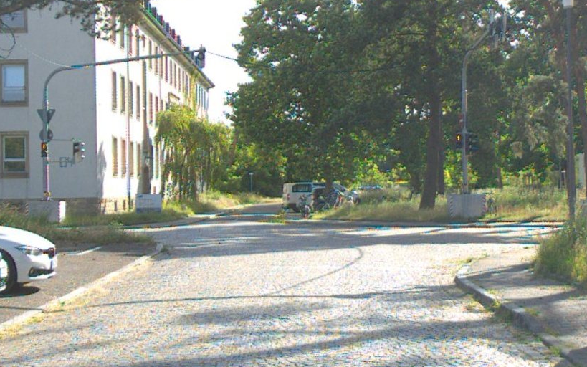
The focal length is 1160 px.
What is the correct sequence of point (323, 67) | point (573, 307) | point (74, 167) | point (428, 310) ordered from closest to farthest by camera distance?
point (573, 307) → point (428, 310) → point (74, 167) → point (323, 67)

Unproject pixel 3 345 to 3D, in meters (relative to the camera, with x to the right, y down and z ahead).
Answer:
(-3.16, 1.68, 12.76)

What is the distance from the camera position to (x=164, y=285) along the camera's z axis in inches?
760

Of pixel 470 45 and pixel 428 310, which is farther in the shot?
pixel 470 45

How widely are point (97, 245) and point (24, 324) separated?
615 inches

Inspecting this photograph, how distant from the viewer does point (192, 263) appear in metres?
25.0

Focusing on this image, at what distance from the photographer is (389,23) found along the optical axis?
2041 inches

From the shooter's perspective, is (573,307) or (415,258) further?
(415,258)

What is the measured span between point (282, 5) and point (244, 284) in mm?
51282

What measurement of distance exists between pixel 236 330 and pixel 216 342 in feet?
3.09

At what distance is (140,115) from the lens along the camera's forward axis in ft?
242

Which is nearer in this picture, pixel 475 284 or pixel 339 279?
pixel 475 284

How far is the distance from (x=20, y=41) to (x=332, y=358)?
51048mm

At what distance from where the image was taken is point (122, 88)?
6731cm

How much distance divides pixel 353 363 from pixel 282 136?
56805mm

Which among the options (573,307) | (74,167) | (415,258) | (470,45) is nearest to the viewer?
(573,307)

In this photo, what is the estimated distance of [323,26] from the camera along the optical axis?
67.5 meters

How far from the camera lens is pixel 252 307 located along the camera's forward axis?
49.8 ft

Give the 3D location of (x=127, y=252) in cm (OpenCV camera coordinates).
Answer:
(-402, 161, 2831)

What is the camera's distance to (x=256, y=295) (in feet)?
55.1

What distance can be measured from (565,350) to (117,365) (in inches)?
166

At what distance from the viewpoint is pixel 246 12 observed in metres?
68.3

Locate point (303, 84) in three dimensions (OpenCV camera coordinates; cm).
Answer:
(56, -539, 6587)
